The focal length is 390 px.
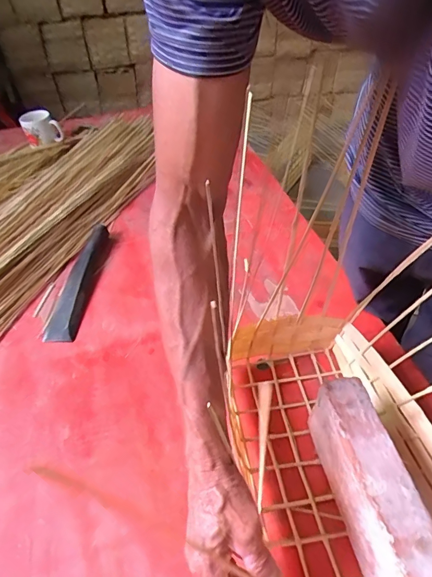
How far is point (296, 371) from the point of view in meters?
0.610

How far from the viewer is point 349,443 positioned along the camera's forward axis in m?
0.418

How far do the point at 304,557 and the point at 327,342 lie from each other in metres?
0.296

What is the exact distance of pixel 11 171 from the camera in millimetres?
987

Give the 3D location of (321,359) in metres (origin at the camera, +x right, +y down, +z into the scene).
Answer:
(0.166, 0.112, 0.619)

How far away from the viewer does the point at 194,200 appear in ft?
1.166

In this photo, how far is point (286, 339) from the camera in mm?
605

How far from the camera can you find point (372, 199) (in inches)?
19.33

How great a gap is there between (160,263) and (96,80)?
1.793 meters

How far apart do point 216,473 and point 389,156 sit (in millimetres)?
364

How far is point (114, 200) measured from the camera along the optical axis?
0.909 m

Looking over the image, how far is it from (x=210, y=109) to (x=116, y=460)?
0.454m

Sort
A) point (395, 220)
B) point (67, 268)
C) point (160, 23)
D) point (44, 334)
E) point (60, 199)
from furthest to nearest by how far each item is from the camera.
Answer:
point (60, 199) > point (67, 268) > point (44, 334) > point (395, 220) > point (160, 23)

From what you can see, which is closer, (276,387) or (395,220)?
(395,220)

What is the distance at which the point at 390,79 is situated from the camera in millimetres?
355

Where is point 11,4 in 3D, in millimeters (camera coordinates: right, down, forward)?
(-820, -1135, 1578)

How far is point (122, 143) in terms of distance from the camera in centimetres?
103.8

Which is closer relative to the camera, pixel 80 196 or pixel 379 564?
pixel 379 564

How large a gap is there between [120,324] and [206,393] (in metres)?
0.345

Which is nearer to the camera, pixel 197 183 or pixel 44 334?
pixel 197 183

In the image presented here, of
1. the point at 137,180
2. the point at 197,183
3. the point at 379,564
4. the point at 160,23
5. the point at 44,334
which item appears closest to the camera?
the point at 160,23

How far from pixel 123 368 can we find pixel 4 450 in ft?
0.619

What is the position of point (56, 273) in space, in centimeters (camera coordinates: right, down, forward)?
(-30.5, -2.9, 75.5)
